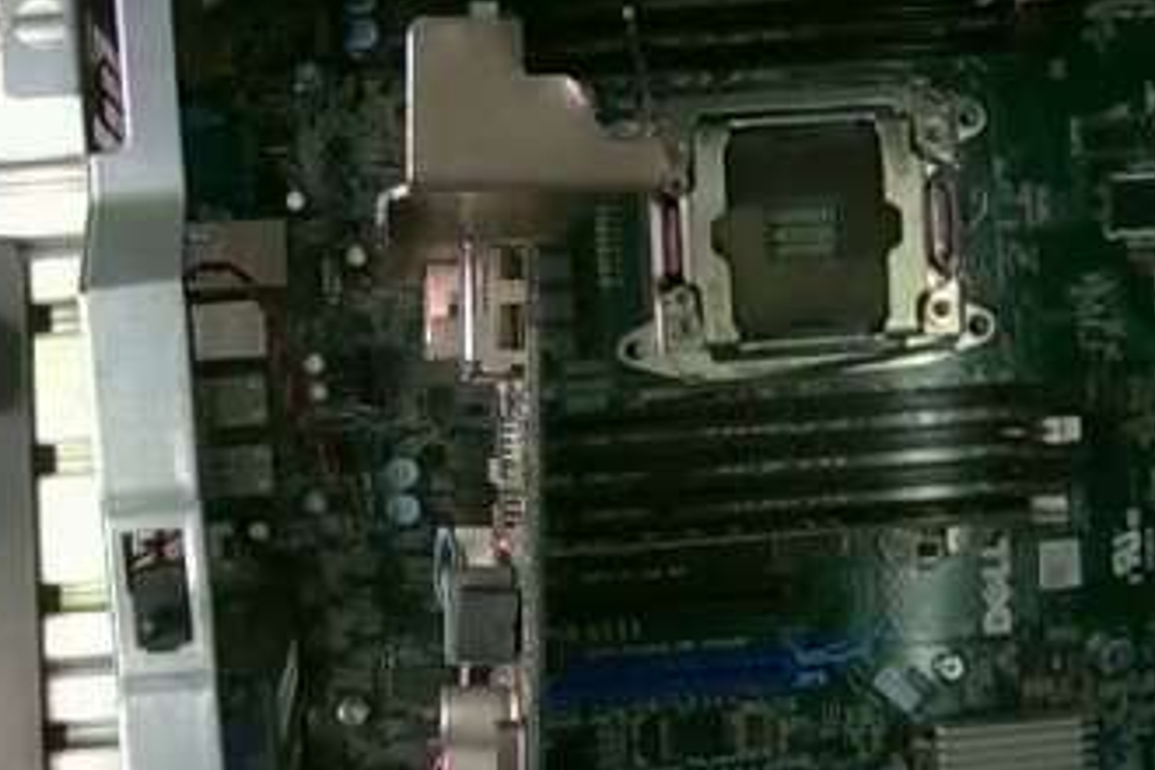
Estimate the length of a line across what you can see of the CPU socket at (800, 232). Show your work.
Actual size ≈ 8.2 cm
Endpoints: (652, 243), (955, 222)
Size in pixels = √((955 − 652)² + (243 − 222)²) = 304 px
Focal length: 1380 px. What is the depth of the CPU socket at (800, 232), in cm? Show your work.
Distance = focal length × actual size ÷ size in pixels = 1380 × 8.2 ÷ 304 = 37.2 cm
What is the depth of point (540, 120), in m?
0.130
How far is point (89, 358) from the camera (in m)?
0.221
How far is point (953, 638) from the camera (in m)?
0.379
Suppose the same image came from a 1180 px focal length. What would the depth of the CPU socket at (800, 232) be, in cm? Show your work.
Distance = focal length × actual size ÷ size in pixels = 1180 × 8.2 ÷ 304 = 31.8 cm
